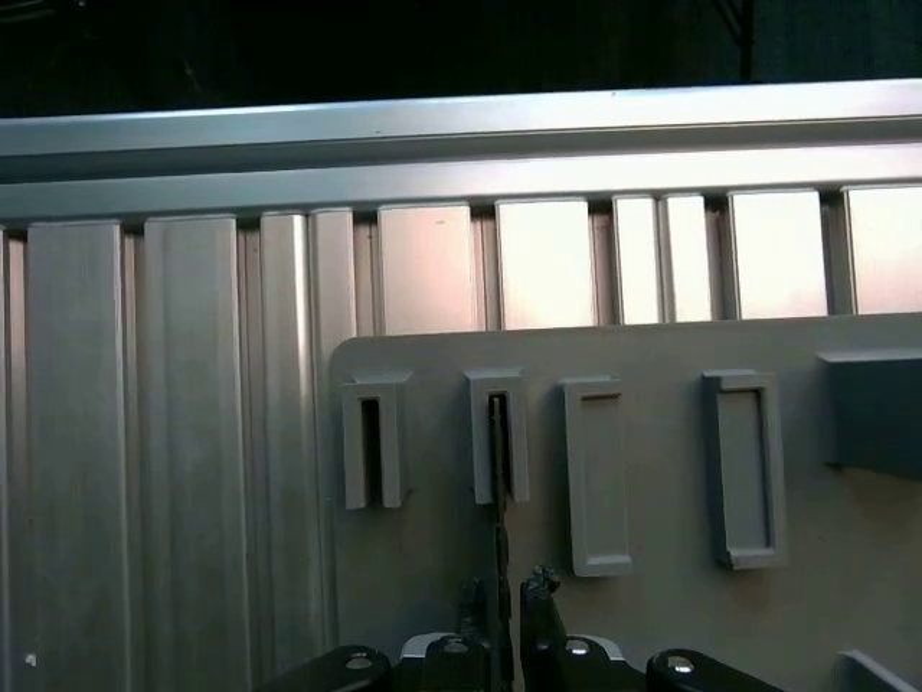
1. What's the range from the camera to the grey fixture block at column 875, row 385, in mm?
163
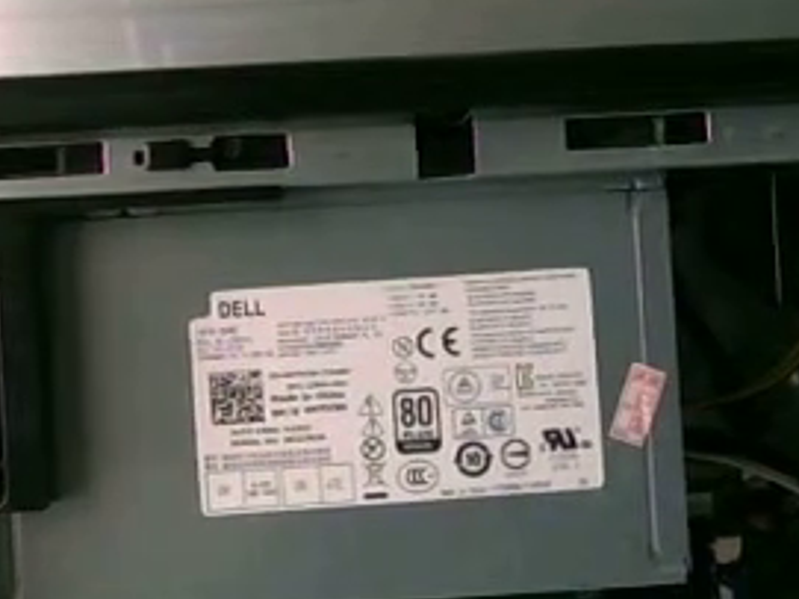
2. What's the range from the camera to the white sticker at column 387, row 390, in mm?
223
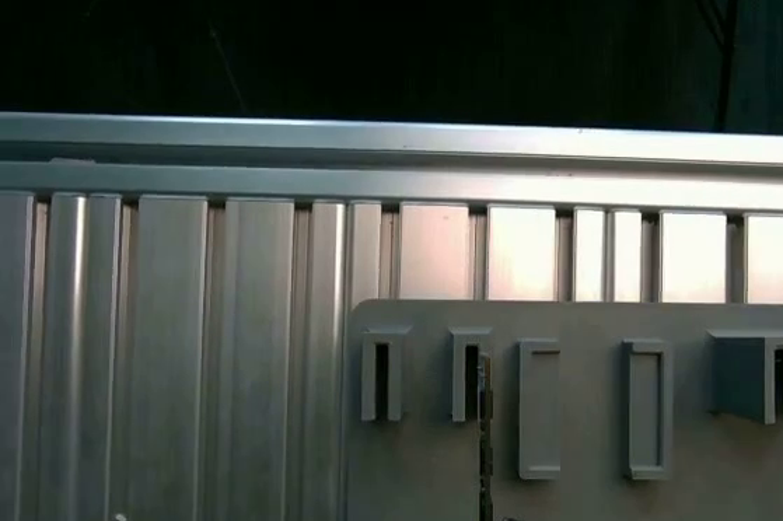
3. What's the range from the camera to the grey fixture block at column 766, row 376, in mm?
210
